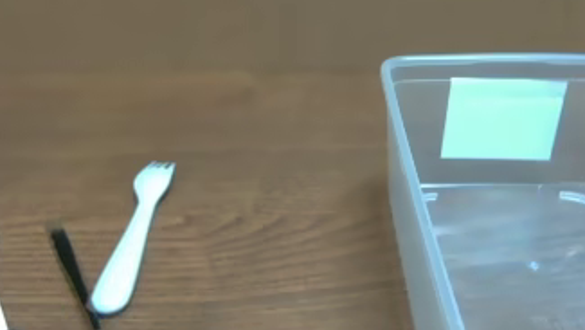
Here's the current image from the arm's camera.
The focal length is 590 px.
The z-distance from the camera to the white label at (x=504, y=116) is 402 mm.
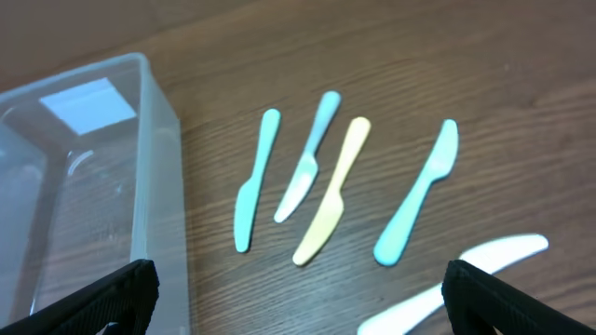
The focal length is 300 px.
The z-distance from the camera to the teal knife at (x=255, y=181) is 327 mm.
